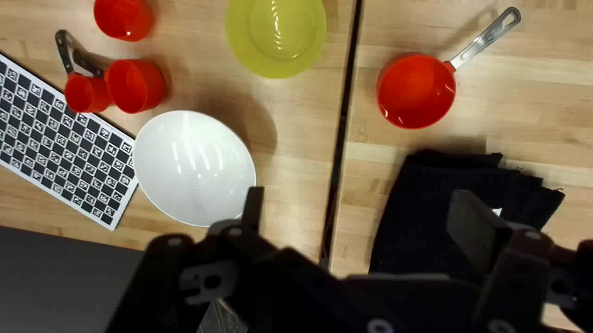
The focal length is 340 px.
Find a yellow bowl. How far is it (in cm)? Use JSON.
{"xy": [276, 28], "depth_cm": 43.8}
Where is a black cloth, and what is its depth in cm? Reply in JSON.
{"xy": [414, 248], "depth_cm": 50.1}
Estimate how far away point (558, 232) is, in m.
0.491
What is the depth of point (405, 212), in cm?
48.2
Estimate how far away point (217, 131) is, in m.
0.469
